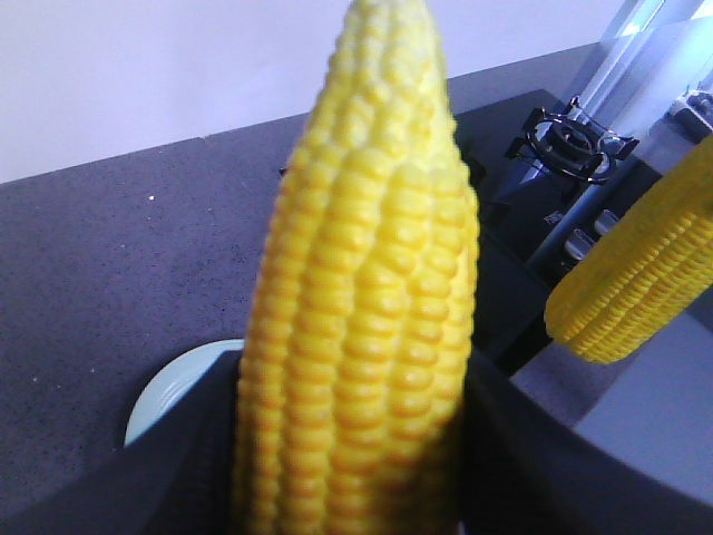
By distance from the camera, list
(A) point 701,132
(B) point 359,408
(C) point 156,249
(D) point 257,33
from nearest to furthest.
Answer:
(B) point 359,408 < (C) point 156,249 < (D) point 257,33 < (A) point 701,132

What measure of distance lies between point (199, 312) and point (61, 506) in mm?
525

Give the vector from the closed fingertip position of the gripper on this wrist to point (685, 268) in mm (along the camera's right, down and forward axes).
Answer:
(150, -18, 123)

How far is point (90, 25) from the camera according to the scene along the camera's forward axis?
563 millimetres

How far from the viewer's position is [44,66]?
56.1 centimetres

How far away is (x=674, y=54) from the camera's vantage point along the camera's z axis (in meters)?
1.60

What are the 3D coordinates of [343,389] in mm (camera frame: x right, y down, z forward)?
(0, 24, 88)

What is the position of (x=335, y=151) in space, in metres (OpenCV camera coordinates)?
(-0.001, -0.015, 0.090)

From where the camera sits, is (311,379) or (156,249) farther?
(156,249)

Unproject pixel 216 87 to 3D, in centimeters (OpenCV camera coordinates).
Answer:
(-16.9, -20.3, 72.8)

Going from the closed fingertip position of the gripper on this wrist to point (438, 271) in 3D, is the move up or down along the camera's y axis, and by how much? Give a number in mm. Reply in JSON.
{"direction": "up", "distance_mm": 25}

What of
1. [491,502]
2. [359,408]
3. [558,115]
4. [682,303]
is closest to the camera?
[491,502]

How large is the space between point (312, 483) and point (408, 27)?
7.3cm

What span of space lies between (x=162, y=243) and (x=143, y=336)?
4.84 inches

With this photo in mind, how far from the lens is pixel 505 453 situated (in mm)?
82

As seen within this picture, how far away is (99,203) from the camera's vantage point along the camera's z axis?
2.102 ft

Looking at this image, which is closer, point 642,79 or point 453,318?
point 453,318

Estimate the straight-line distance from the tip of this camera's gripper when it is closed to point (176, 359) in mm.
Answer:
429

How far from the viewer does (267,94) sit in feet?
2.62

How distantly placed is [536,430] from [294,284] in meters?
0.04

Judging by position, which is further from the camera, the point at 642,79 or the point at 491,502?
the point at 642,79

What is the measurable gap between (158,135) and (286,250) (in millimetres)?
686

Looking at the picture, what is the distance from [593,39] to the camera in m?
1.45

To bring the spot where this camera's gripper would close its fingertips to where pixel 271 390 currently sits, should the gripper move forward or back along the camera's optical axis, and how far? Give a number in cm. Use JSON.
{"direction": "back", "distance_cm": 3.0}

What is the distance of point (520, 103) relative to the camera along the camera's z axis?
1.11 meters

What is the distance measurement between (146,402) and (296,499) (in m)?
0.46

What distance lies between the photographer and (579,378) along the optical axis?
66.8 cm
